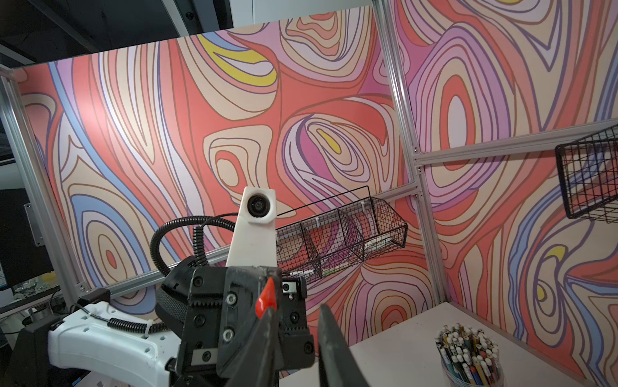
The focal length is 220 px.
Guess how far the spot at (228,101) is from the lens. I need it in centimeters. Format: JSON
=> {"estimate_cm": 60.1}
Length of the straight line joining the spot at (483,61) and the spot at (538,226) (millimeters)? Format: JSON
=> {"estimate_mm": 357}
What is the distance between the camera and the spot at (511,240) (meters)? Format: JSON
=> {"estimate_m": 0.526}
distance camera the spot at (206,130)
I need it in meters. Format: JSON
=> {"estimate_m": 0.594}
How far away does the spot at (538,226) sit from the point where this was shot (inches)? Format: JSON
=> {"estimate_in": 18.4}
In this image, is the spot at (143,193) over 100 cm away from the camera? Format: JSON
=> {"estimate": false}
